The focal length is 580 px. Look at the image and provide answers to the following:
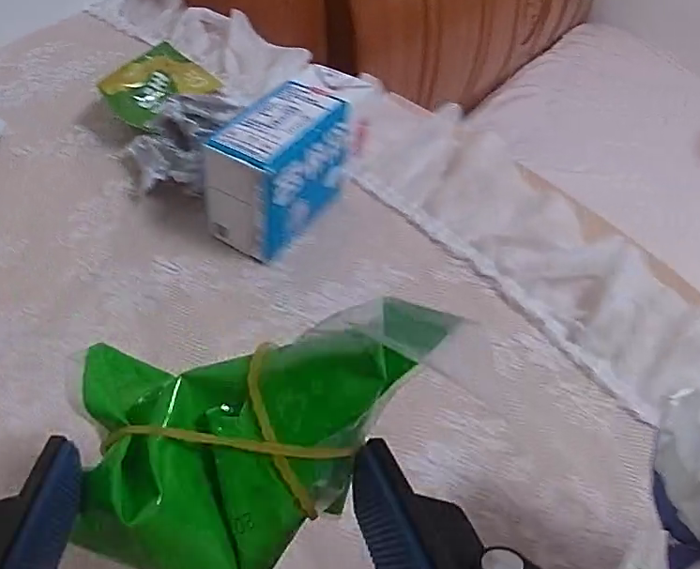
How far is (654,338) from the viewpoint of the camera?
0.31 metres

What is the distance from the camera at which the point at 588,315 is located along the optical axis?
307 millimetres

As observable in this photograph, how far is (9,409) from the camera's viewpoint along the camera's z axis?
0.740 ft

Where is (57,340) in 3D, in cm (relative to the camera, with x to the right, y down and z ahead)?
(-14.1, 2.7, 25.4)

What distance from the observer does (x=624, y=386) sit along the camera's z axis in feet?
0.96

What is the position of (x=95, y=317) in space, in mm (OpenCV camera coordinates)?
(-125, 16, 266)

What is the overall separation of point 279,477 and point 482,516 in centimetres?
16.2

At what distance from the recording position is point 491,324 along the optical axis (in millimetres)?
305

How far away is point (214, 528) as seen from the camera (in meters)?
0.10

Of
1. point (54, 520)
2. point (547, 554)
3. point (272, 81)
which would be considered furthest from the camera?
point (272, 81)

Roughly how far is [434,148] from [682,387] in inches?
8.51

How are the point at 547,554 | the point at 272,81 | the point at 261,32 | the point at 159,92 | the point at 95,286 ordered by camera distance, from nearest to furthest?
the point at 547,554 < the point at 95,286 < the point at 159,92 < the point at 272,81 < the point at 261,32

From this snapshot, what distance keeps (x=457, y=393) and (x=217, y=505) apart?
0.611 feet

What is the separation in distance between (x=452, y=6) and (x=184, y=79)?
48.6 cm

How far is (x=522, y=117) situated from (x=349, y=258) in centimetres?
84.9

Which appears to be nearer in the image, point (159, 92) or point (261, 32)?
point (159, 92)

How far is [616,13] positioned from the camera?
4.960 feet

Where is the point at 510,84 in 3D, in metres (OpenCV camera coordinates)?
(0.347, -0.404, 1.115)

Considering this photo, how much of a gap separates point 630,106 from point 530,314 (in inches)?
44.84

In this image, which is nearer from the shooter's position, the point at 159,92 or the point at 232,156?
the point at 232,156

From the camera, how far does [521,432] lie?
267mm

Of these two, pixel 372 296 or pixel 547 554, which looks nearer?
pixel 547 554

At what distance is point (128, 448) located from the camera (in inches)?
4.22
